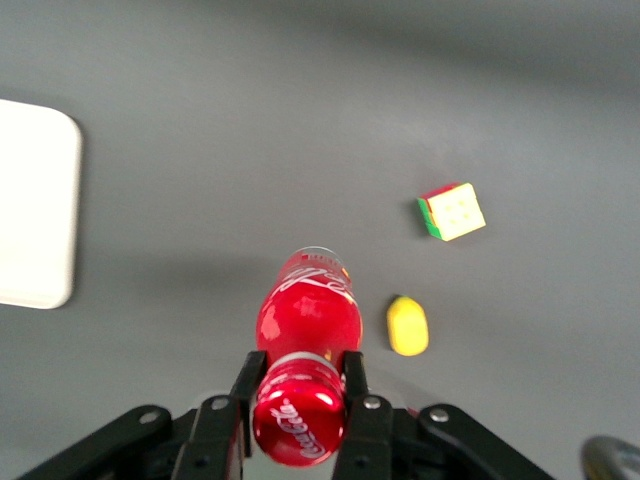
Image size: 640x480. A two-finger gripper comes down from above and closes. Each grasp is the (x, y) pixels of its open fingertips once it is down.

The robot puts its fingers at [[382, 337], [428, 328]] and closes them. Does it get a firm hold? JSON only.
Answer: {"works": true}

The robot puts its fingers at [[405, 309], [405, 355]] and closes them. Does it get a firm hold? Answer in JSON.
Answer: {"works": false, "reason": "finger_hits_object"}

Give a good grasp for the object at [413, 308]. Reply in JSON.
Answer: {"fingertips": [[381, 326], [427, 320]]}

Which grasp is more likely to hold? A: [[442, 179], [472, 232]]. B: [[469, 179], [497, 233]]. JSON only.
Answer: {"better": "A", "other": "slips"}

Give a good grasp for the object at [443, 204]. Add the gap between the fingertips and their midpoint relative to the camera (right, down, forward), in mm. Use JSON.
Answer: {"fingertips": [[434, 184], [464, 235]], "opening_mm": 81, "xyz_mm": [167, -41, 513]}

